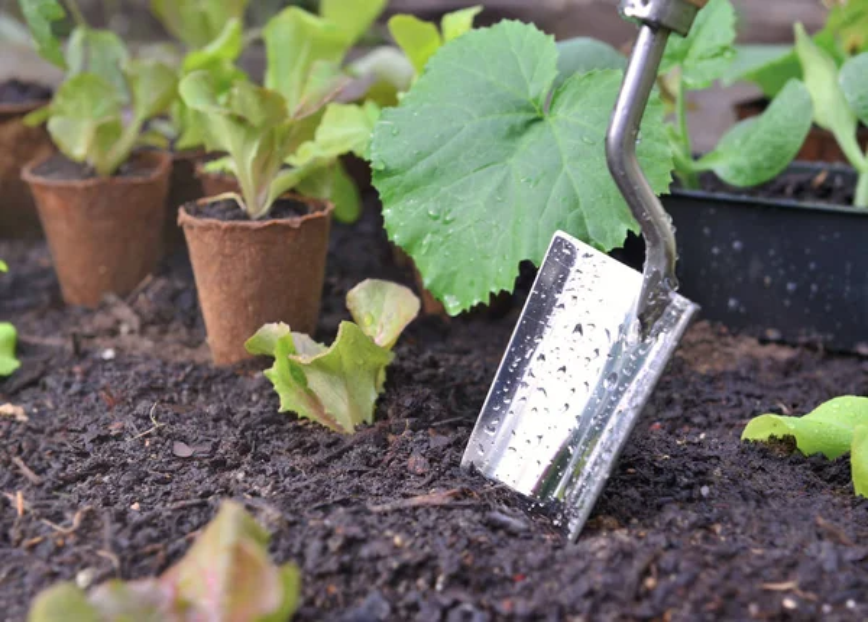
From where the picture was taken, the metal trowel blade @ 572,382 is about 540 mm away.
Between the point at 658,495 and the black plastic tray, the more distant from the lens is the black plastic tray.
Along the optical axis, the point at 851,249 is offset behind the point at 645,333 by 174 mm.
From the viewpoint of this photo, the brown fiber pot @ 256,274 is 653 mm away.
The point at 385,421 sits 603 mm from the camera.
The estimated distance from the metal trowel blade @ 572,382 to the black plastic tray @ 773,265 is 223 mm.
